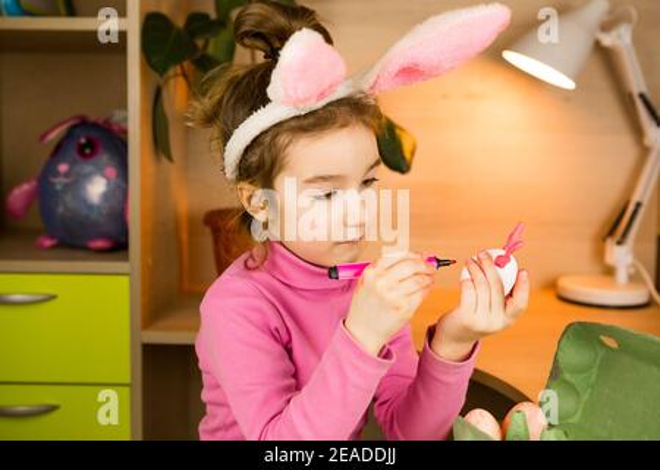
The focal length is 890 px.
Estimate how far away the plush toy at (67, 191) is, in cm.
144.5
